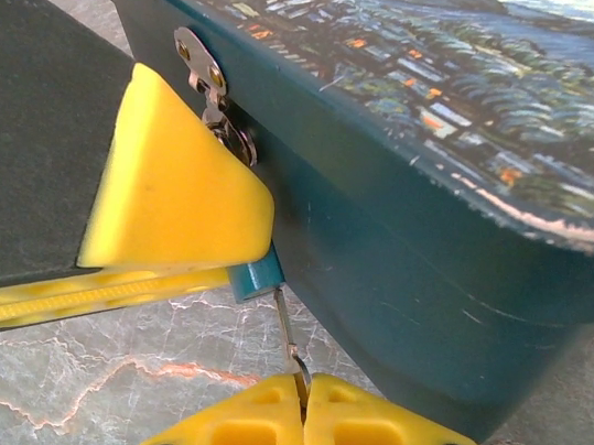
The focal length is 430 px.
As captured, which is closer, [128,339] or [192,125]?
[192,125]

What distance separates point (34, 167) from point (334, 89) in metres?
0.05

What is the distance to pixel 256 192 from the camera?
0.09m

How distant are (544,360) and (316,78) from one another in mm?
59

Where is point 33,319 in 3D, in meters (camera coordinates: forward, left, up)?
(0.100, 0.061, -0.023)

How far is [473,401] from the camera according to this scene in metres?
0.09

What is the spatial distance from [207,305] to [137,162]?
13.9cm

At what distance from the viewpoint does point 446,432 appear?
6.6 centimetres

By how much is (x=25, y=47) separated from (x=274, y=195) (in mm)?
62

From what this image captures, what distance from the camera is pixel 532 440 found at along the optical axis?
0.420 ft

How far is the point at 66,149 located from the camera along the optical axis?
66 mm

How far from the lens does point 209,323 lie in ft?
0.64

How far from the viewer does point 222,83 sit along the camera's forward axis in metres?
0.10

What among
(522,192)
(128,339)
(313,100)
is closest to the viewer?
(522,192)

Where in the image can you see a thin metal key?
(289, 333)

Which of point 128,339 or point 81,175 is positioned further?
point 128,339

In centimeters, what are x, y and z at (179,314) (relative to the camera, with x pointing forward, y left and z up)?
(20.2, 5.5, -4.3)

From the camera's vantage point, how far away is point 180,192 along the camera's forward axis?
2.93 inches
